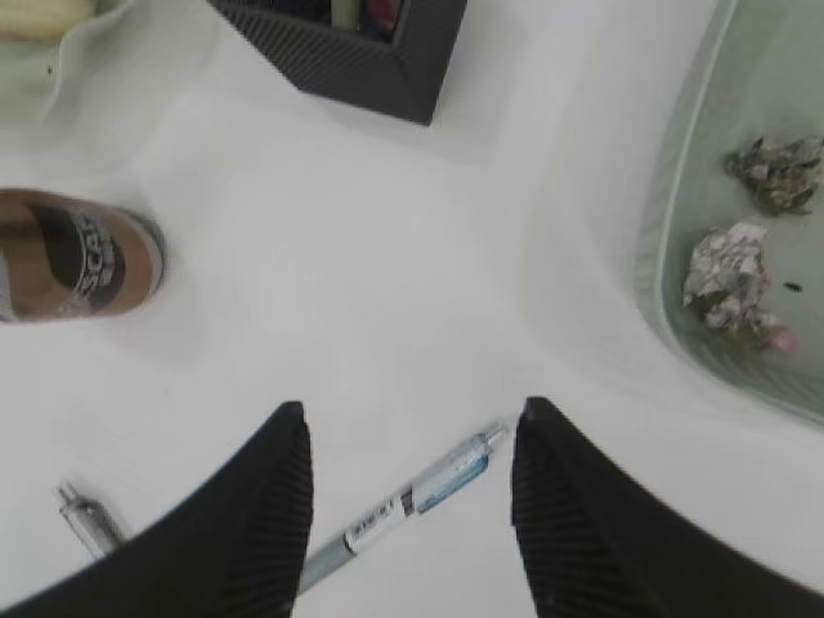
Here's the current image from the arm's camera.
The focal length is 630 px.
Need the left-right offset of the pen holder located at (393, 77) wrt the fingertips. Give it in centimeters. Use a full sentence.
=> The left/right displacement of the pen holder located at (393, 77) relative to the tool tip is 0.3 cm left.
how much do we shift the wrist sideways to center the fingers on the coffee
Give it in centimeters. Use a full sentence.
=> The side offset from the fingertips to the coffee works out to 13.3 cm left.
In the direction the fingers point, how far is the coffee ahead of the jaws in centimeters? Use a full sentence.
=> Along the gripper's pointing direction, the coffee lies ahead of the fingertips by 14.7 cm.
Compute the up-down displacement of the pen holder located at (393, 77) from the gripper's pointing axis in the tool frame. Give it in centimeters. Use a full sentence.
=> Aligning the fingers with the pen holder located at (393, 77), as seen in the wrist camera, takes a vertical move of 4.5 cm up.
